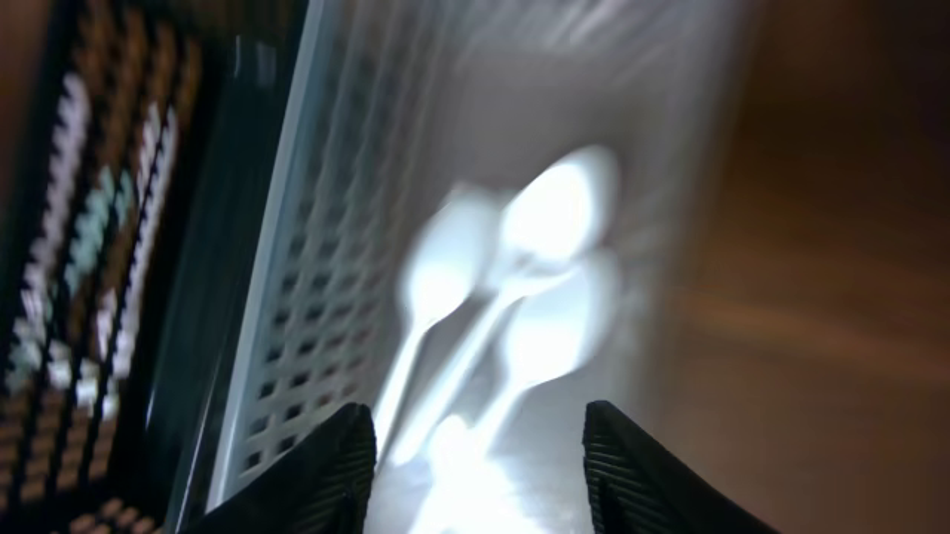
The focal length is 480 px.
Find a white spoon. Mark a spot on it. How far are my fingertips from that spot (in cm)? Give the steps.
Where the fingertips would meet: at (469, 442), depth ≈ 9.5 cm
White spoon: at (561, 319), depth ≈ 20.2 cm
Ahead = object depth − fingertip depth = 20.2 − 9.5 = 10.7 cm
Right of the fingertips ≈ 3.8 cm
Down from the fingertips ≈ -1.2 cm
Distance = √(ahead² + right² + down²) = √(10.7² + 3.8² + (-1.2)²) = 11.4 cm
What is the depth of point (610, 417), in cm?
8.3
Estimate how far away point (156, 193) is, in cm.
24.2
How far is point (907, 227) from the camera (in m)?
0.177
